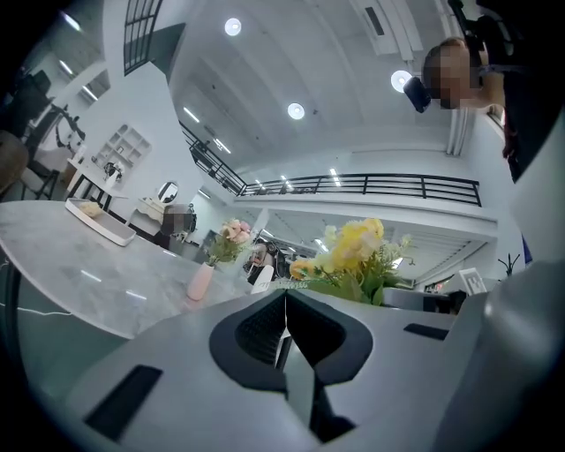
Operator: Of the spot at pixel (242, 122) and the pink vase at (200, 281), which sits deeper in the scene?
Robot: The spot at pixel (242, 122).
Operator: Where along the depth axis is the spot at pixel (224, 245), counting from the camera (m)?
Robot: 0.44 m.
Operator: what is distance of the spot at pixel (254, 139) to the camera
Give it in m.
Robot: 5.99 m.
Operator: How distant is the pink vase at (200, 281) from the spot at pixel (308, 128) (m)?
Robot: 5.87 m.
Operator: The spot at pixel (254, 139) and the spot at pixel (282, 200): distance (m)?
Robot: 4.45 m.
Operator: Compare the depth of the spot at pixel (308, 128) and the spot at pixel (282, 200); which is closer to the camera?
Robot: The spot at pixel (282, 200).
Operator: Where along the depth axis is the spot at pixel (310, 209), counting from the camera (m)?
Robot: 3.14 m.
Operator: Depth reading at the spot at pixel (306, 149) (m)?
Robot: 5.27 m.
